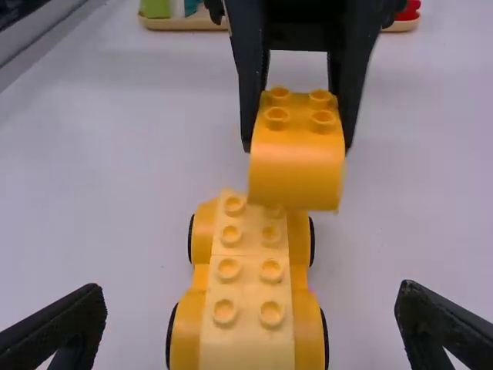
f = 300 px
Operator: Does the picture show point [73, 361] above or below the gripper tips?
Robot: Below.
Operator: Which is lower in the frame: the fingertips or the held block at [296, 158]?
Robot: The fingertips.
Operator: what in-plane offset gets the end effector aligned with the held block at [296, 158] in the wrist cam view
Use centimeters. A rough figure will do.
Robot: 2 centimetres to the right, 4 centimetres up.
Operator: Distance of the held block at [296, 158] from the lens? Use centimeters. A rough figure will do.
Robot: 10 centimetres.
